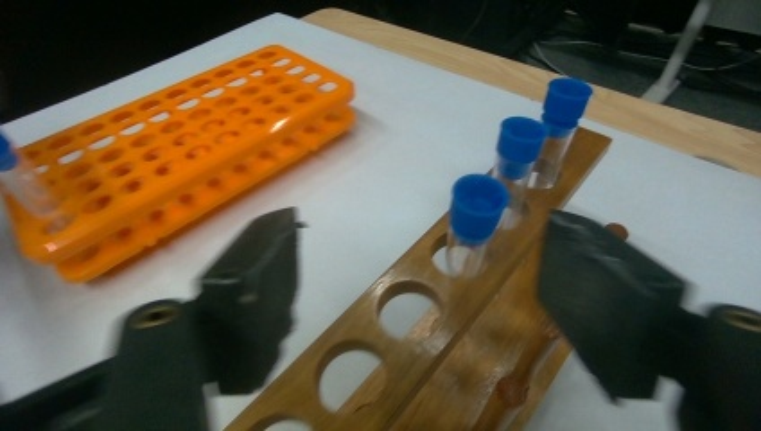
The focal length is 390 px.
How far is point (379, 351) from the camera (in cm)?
12.6
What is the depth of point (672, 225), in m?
0.26
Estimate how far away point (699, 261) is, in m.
0.24
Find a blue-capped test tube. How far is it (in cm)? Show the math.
Position in the image: (480, 193)
Edge pixels: (451, 223), (496, 229)
Size in the image = sqrt((496 - 451)**2 + (229 - 223)**2) = 45 px
True size ~ 1.3 cm
Depth = focal length * true size / size in the image = 390 * 1.3 / 45 = 11.3 cm
